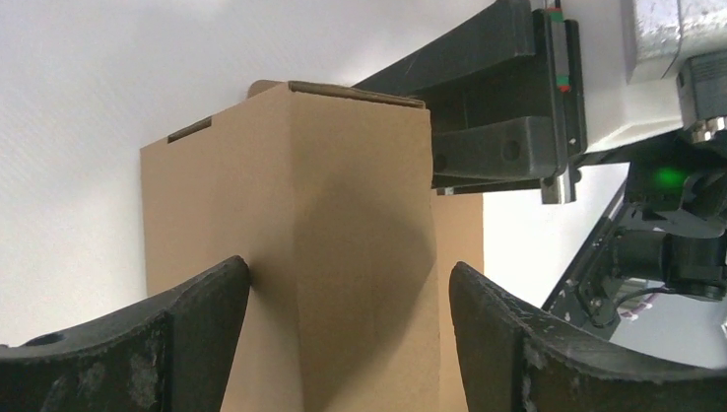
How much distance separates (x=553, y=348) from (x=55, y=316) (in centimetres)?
27.5

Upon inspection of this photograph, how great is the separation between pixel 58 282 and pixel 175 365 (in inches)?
8.06

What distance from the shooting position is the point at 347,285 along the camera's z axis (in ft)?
0.442

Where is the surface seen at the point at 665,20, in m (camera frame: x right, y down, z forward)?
(0.075, -0.046, 0.105)

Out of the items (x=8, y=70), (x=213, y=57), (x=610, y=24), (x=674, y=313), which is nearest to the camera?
(x=610, y=24)

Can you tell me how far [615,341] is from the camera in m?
0.556

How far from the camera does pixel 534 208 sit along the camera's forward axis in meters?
0.467

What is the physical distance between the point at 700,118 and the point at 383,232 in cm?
9.3

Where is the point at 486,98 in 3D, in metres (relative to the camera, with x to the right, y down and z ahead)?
(0.047, -0.041, 0.163)

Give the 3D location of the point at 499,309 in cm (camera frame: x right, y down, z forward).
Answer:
(3.1, 2.4, 9.7)

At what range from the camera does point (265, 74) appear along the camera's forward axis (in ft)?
1.005

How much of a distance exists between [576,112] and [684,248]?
16.68 inches

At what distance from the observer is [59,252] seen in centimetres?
24.4

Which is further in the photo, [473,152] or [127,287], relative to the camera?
[127,287]

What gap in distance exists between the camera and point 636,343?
58.5 cm

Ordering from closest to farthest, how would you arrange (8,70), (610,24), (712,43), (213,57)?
(712,43), (610,24), (8,70), (213,57)

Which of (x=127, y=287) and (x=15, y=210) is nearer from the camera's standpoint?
(x=15, y=210)

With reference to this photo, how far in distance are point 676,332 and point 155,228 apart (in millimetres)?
758

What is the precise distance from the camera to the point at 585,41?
0.466 ft

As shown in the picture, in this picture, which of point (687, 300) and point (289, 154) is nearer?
point (289, 154)

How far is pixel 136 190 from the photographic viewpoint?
0.265m

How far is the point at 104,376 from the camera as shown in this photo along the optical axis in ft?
0.220
